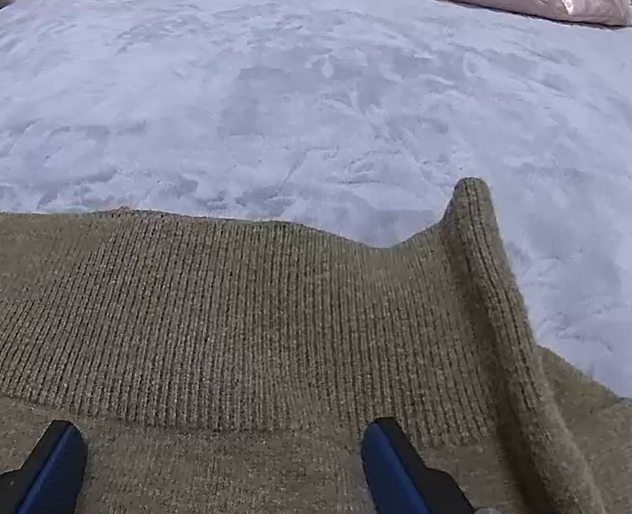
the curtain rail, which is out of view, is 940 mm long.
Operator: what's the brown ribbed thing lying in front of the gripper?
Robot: a knit garment, maybe a sweater
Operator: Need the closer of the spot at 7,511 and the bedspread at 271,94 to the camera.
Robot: The spot at 7,511 sits closer.
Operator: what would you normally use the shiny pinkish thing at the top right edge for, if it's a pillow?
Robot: a pillow is normally used for resting your head on.
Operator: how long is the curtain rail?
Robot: the curtain rail is 940 mm long.
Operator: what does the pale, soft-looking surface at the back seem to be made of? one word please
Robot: plush
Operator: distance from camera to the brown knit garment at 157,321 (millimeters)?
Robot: Looks like 128 mm.
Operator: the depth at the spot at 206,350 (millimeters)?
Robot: 123 mm from the camera.
